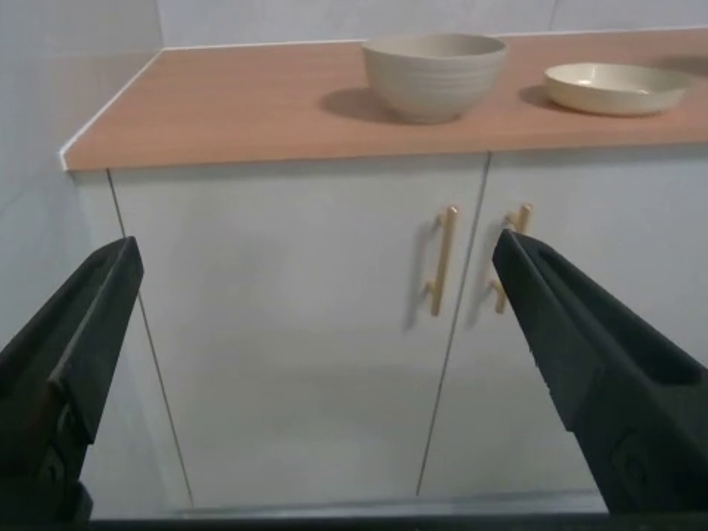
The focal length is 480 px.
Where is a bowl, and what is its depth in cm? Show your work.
Location: (434, 73)
Opposite edges: (368, 78), (496, 78)
Span in the image = 496 - 368 = 128 px
True span ≈ 12.6 cm
Distance = focal length * true span / span in the image = 480 * 12.6 / 128 = 47.2 cm
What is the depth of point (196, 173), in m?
0.49
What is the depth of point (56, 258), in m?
0.45
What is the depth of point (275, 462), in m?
0.80
